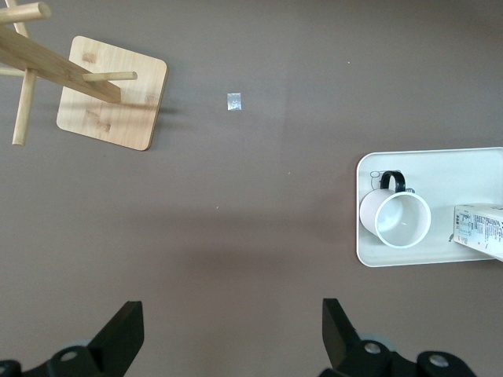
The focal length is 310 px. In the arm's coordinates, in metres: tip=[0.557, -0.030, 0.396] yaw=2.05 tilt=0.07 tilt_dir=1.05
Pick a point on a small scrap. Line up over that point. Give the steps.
Small scrap: at (233, 100)
Going straight down, the gripper lands at: (240, 194)
Error right in the image ≈ -0.009 m
Error up in the image ≈ 0.168 m
Image right, in the arm's axes = (cos(yaw), sin(yaw)) = (cos(2.05), sin(2.05)) = (-0.461, 0.887)
Image up, in the arm's axes = (-sin(yaw), cos(yaw)) = (-0.887, -0.461)
Move = error right * image right + error up * image up = -0.009 * (-0.461, 0.887) + 0.168 * (-0.887, -0.461) = (-0.145, -0.085) m
Target = tip + move = (0.557, -0.030) + (-0.145, -0.085) = (0.412, -0.115) m
Length of the move = sqrt((-0.145)^2 + (-0.085)^2) = 0.168 m
Already lined up (within 0.02 m)? 0.168 >= 0.02, so no
